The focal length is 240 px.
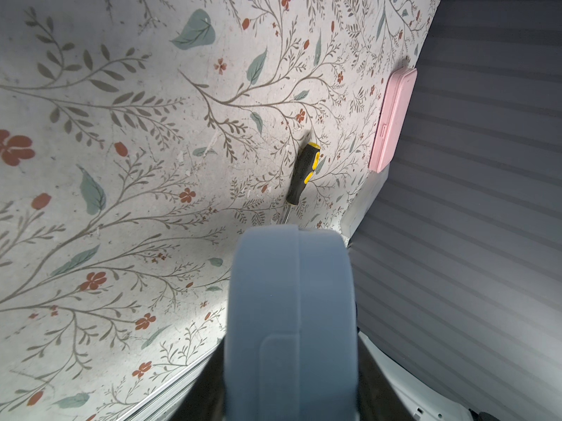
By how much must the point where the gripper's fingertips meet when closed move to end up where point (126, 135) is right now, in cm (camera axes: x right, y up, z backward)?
(-10.1, 9.5, -5.7)

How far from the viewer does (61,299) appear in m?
0.163

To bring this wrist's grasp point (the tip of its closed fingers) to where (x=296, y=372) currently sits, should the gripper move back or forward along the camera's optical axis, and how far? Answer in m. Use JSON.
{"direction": "back", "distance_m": 0.028}

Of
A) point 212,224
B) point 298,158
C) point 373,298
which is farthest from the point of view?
point 373,298

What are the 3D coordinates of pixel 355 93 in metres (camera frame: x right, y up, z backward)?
(0.117, 0.171, -0.367)

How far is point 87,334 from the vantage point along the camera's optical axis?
0.186 meters

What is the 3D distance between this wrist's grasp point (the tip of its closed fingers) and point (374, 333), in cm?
78.4

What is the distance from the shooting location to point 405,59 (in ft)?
1.545

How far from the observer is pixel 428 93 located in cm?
56.6

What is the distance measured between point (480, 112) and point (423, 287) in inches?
16.65

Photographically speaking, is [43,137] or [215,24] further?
[215,24]

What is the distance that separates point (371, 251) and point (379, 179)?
0.729 ft

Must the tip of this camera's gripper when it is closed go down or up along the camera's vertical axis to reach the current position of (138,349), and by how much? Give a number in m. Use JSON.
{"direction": "down", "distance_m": 0.076}

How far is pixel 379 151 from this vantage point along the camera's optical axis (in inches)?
20.38

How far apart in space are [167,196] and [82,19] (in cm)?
10.7

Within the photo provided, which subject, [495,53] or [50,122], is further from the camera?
[495,53]

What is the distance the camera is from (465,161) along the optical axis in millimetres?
541

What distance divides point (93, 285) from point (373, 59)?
0.438 m

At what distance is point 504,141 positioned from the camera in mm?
494

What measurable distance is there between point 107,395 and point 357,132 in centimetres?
47.0

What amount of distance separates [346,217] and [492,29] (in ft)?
1.555

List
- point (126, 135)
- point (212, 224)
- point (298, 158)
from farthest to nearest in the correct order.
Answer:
point (298, 158) → point (212, 224) → point (126, 135)

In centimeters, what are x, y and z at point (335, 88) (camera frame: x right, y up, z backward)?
(7.4, 15.4, -31.6)

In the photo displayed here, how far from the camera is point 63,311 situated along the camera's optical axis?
166 mm

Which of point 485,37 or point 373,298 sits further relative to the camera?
point 373,298

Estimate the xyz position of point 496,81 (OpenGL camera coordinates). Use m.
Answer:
(0.458, 0.257, -0.489)

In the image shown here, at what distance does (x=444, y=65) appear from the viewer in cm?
54.0
